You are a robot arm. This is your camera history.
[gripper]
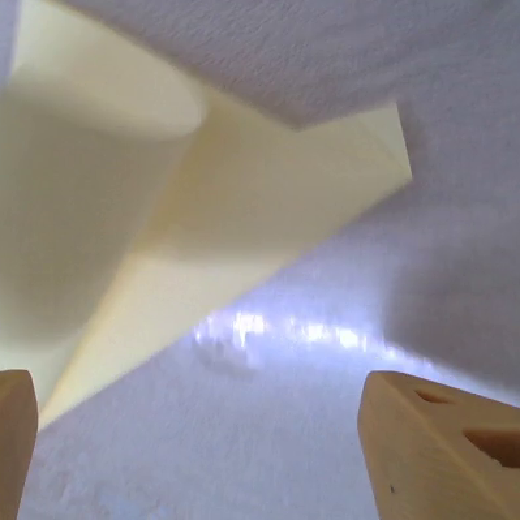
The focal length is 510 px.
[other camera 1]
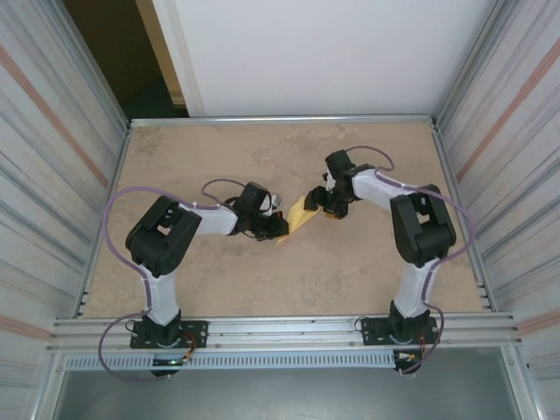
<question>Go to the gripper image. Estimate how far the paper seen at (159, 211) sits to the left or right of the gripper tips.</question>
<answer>Left: 0.9 cm</answer>
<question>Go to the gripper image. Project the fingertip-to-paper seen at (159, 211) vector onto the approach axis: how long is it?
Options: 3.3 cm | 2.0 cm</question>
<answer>3.3 cm</answer>
